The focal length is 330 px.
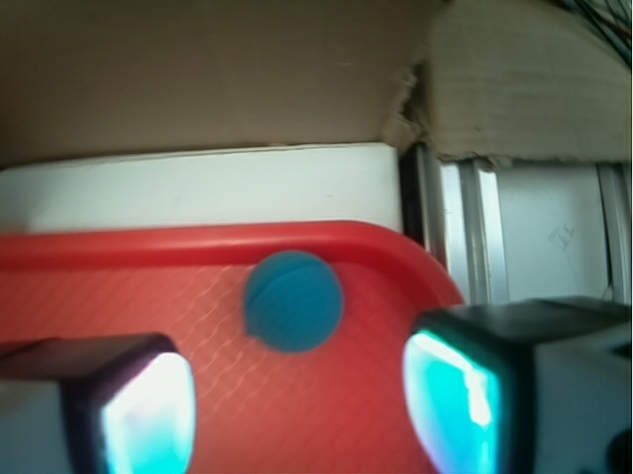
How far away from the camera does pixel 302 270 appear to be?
0.427ft

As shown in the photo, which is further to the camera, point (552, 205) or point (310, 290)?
point (552, 205)

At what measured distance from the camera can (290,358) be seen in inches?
5.75

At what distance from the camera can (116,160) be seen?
0.529 ft

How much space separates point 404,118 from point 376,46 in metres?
0.046

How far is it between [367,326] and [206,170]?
108 mm

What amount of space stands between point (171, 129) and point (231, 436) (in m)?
0.140

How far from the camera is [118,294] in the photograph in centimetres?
14.9

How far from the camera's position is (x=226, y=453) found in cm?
14.1

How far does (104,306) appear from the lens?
14.8 centimetres

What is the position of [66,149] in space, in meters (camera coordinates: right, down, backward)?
(-0.114, -0.045, -0.151)

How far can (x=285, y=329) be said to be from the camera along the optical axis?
5.07 inches

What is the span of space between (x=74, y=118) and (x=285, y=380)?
5.70 inches

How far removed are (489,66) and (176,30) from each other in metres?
0.144

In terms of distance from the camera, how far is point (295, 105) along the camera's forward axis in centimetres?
13.2

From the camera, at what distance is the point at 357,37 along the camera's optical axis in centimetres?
9.9

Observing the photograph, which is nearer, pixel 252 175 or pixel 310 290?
pixel 310 290

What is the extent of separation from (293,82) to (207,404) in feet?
0.459

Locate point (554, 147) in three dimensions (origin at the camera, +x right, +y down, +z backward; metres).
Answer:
(0.122, -0.045, -0.148)

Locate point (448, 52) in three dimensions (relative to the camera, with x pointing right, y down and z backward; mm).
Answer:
(71, -91, -151)
